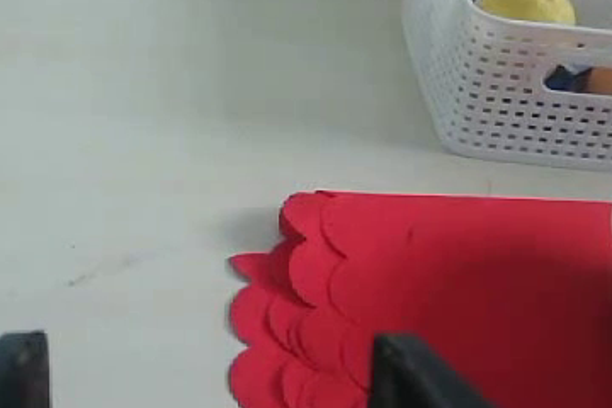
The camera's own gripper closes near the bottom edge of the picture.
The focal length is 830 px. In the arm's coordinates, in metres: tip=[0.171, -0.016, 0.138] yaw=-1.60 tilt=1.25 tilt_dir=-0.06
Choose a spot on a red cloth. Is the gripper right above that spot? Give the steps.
Red cloth: at (504, 283)
Going straight down, the gripper lands: below the image
Error right in the image ≈ 0.151 m
Error up in the image ≈ 0.198 m
Image right, in the arm's axes = (cos(yaw), sin(yaw)) = (cos(-1.60), sin(-1.60)) = (-0.029, -1.000)
Image up, in the arm's axes = (-sin(yaw), cos(yaw)) = (1.000, -0.029)
Move = error right × image right + error up × image up = 0.151 × (-0.029, -1.000) + 0.198 × (1.000, -0.029) = (0.194, -0.157) m
Target = tip + move = (0.171, -0.016) + (0.194, -0.157) = (0.365, -0.173) m
Distance to move = √(0.194² + (-0.157)²) = 0.250 m
Lined up (within 0.02 m)? 0.250 ≥ 0.02, so no
